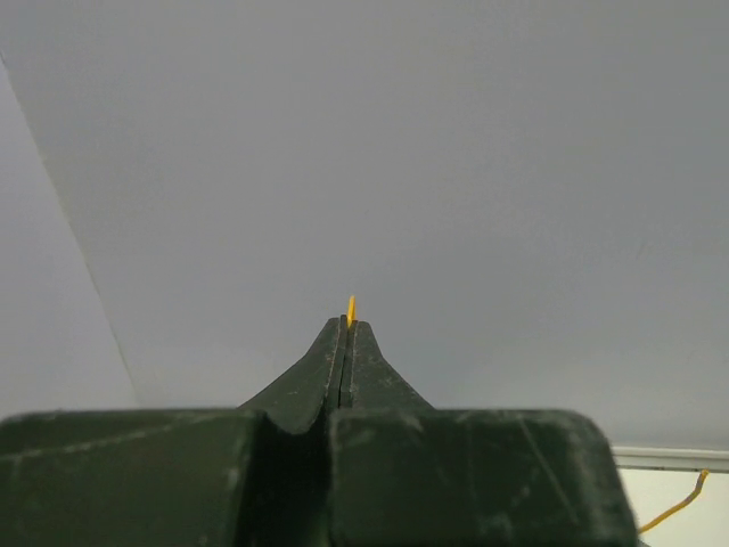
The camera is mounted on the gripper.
1. What's the depth to point <574, 388> (centimetres)? Tell me briefly.
61.0 cm, roughly.
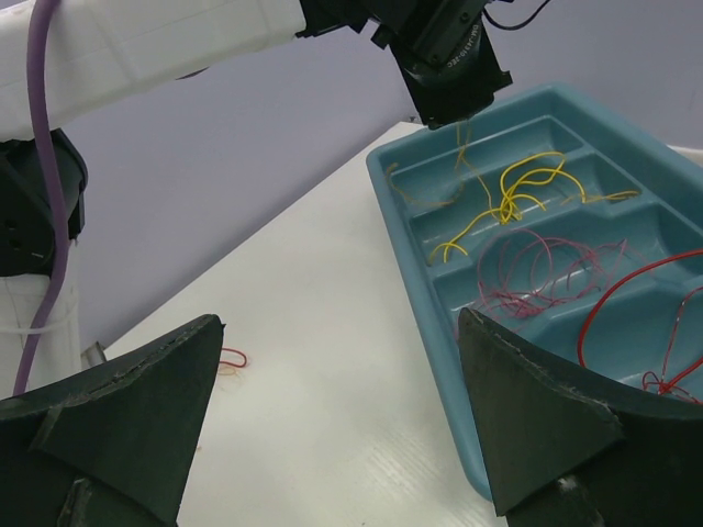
2. What's the depth to point <562, 212> (centimetres)? Tell me briefly.
44.4 cm, roughly.
